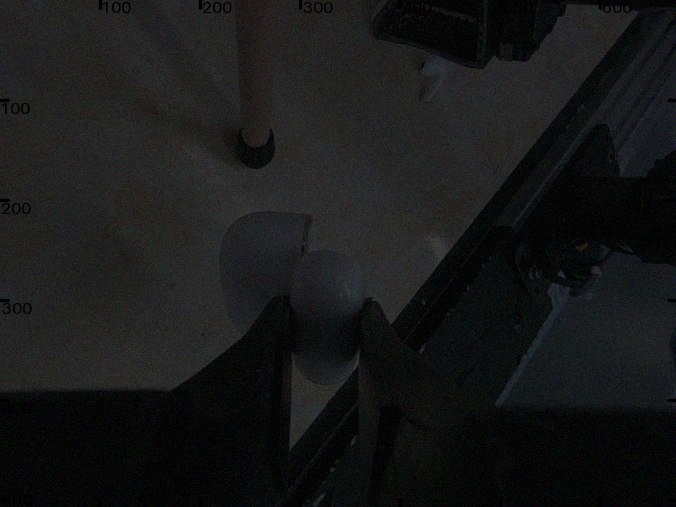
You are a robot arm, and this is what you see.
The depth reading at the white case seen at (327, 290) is 13 cm.
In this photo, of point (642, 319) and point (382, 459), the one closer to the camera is point (382, 459).
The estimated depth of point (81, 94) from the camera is 20 cm.
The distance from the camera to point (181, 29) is 22 cm.
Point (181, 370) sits 24 cm from the camera.
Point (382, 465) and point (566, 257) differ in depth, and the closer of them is point (382, 465).
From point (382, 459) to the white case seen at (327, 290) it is 5 cm.
